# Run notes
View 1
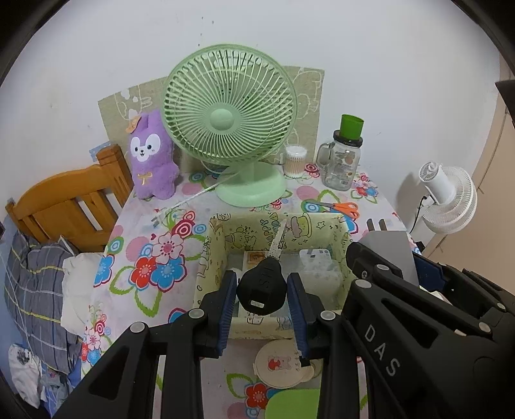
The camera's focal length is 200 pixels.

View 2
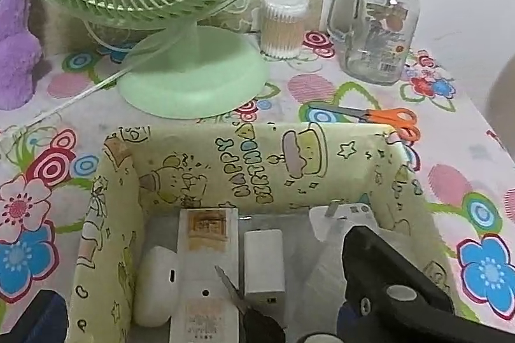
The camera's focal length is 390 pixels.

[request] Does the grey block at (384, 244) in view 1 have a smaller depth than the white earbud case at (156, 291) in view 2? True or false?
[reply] True.
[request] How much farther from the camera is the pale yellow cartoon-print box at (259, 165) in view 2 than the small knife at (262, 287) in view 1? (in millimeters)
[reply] 152 mm.
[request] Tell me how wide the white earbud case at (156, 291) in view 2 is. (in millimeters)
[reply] Approximately 27 mm.
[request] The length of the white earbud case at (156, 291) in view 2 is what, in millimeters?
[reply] Approximately 53 mm.
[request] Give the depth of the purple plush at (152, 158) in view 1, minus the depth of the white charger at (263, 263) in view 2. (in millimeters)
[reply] 145 mm.
